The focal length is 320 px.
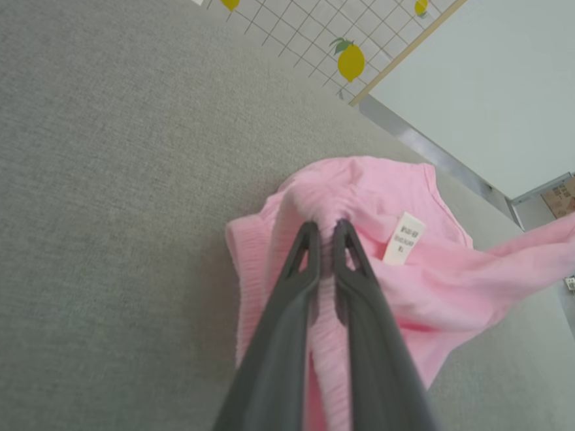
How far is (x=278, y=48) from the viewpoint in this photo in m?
0.799

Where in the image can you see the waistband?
(323, 228)

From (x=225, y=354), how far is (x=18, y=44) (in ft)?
0.653

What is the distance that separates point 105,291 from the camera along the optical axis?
0.492 ft

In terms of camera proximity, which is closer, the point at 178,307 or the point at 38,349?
the point at 38,349

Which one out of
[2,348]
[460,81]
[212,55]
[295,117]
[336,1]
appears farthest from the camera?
[460,81]

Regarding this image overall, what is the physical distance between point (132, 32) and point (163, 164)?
0.360 feet

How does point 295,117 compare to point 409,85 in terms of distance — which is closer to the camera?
point 295,117

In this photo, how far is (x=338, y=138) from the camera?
31.8 cm

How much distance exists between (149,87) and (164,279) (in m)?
0.126

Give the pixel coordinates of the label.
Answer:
(403,238)

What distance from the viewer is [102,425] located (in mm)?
132

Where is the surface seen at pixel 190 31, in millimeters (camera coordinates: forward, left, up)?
(264, 80, 152)

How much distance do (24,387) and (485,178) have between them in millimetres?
1657

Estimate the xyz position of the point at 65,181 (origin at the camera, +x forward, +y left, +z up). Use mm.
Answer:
(159, 106, 16)

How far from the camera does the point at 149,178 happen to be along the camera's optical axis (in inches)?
7.22

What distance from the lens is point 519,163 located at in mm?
1314

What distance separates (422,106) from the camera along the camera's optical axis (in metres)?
1.101

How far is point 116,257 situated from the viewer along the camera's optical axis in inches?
6.22
